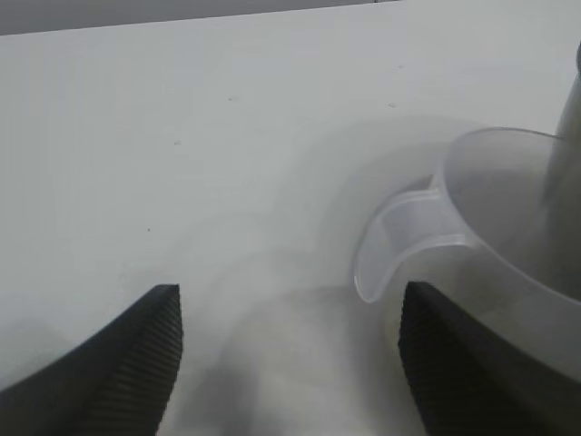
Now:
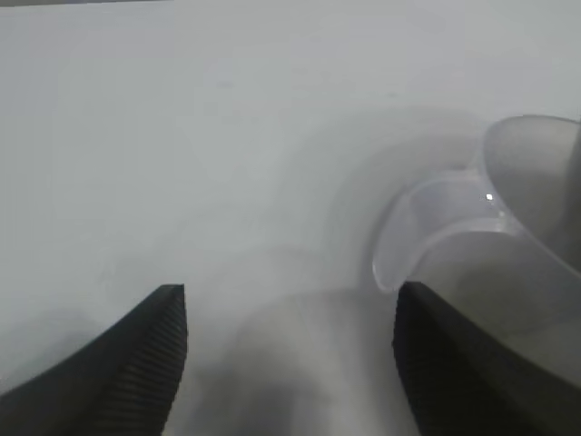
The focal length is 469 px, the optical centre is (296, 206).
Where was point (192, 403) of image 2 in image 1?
[192, 393]
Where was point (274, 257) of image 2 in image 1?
[269, 259]
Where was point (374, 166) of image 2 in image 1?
[367, 171]
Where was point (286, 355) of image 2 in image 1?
[278, 349]
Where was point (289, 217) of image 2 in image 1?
[284, 222]
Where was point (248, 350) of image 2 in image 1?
[243, 344]
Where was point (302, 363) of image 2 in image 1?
[293, 356]
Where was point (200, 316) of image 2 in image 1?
[199, 315]
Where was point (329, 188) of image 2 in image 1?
[322, 193]
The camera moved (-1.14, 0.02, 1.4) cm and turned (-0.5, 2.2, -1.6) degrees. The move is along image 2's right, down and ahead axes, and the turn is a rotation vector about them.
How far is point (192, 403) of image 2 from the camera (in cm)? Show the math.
Match in image 1: (192, 393)
Lens distortion: small
Without the rotation = (192, 393) rotated by (0.5, -2.2, 1.6) degrees = (168, 387)
Shift in x = 168 − 192 = -24 px
Pixels from centre = 168 − 296 = -128 px
Depth = (focal length × move right − pixels from centre × move ahead) ÷ shift = (469 × (-1.14) − (-128) × 1.4) ÷ (-24) = (-534.66 − (-179.2)) ÷ (-24) = -355.46 ÷ (-24) = 14.8 cm
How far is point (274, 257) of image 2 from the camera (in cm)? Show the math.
Match in image 1: (269, 259)
Lens distortion: small
Without the rotation = (269, 259) rotated by (0.5, -2.2, 1.6) degrees = (250, 254)
Shift in x = 250 − 274 = -24 px
Pixels from centre = 250 − 296 = -46 px
Depth = (focal length × move right − pixels from centre × move ahead) ÷ shift = (469 × (-1.14) − (-46) × 1.4) ÷ (-24) = (-534.66 − (-64.4)) ÷ (-24) = -470.26 ÷ (-24) = 19.6 cm
